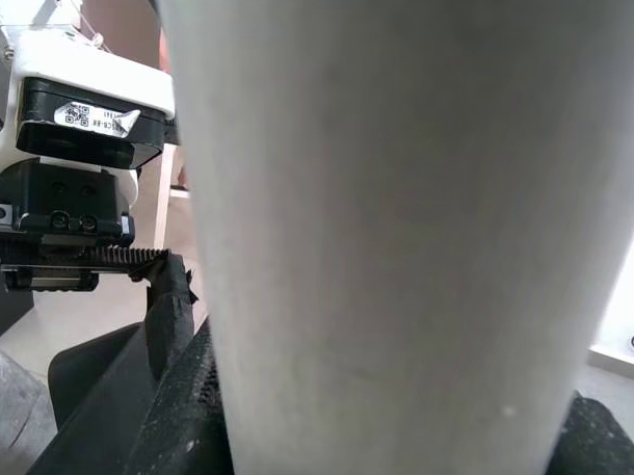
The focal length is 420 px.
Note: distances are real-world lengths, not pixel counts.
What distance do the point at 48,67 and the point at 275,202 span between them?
108 millimetres

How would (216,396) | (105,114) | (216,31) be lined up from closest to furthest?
(216,31) < (216,396) < (105,114)

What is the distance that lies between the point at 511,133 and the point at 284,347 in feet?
0.120

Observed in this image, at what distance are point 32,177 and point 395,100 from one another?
14.6 centimetres

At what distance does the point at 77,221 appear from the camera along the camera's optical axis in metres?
0.151

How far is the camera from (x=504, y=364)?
0.176 feet

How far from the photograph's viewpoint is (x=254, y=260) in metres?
0.052

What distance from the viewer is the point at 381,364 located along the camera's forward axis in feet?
0.173

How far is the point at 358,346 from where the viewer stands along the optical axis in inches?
2.05

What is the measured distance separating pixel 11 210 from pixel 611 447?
6.83 inches

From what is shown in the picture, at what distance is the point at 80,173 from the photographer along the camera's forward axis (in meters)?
0.153

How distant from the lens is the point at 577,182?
0.044m

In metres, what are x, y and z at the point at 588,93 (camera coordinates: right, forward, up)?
(0.026, 0.041, 0.014)

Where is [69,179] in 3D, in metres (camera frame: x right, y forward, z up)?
(-0.090, 0.151, 0.021)

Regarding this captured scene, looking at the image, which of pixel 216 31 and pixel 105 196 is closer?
pixel 216 31

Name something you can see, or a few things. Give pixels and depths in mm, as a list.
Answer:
- leg (395,251): 47 mm

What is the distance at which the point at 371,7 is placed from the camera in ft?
0.126
